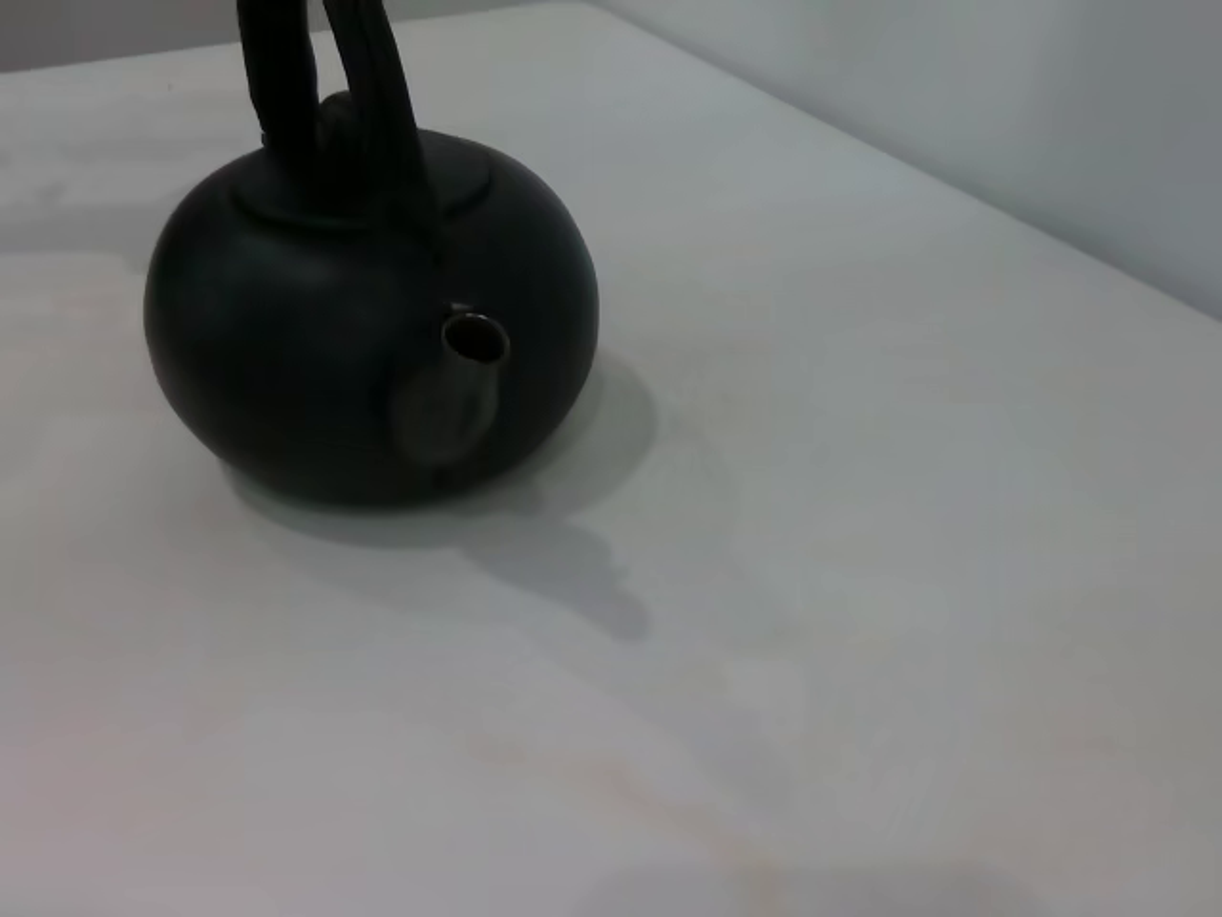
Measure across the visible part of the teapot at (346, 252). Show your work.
True span ≈ 12.3 cm
Edge pixels: (185, 198), (596, 336)
Span in the image = sqrt((596 - 185)^2 + (336 - 198)^2) = 434 px
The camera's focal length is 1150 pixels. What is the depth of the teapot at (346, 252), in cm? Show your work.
Distance from the camera = focal length * true span / span in the image = 1150 * 12.3 / 434 = 32.6 cm
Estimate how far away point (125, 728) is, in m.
0.28
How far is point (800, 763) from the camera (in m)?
0.27
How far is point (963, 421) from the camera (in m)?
0.38
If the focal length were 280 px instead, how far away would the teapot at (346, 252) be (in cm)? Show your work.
Distance from the camera = focal length * true span / span in the image = 280 * 12.3 / 434 = 7.9 cm
